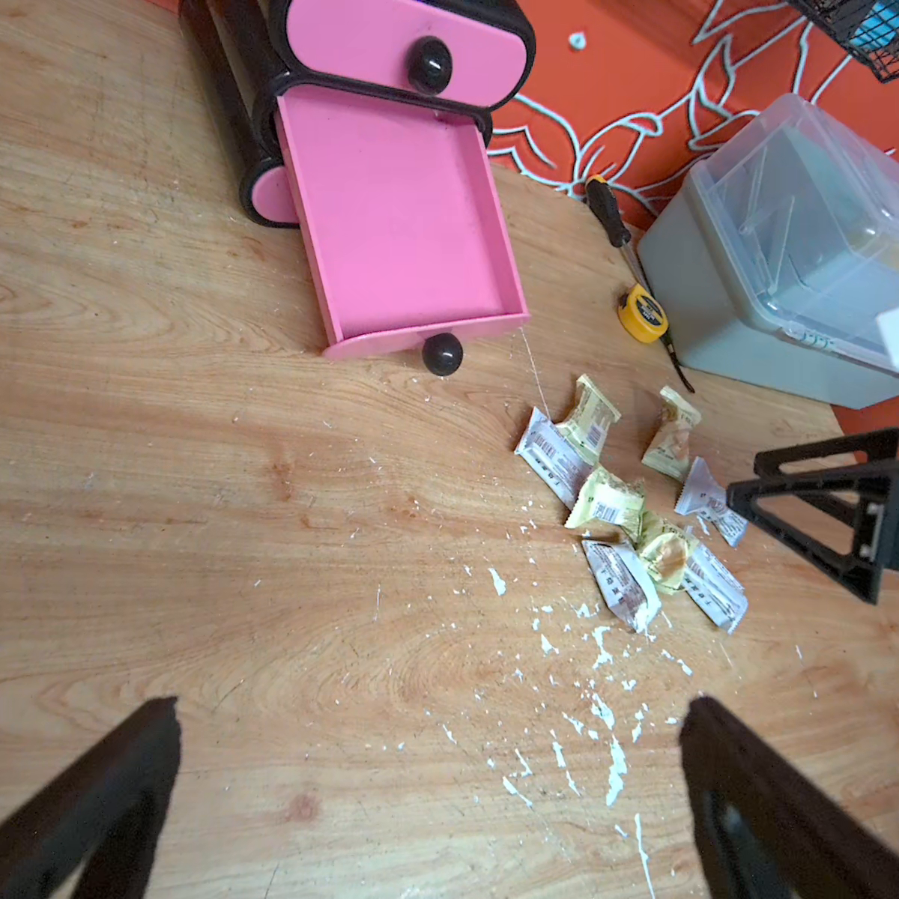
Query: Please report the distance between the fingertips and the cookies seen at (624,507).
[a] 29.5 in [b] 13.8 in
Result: b
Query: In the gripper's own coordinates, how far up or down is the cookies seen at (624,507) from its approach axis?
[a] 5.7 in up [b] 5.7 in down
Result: b
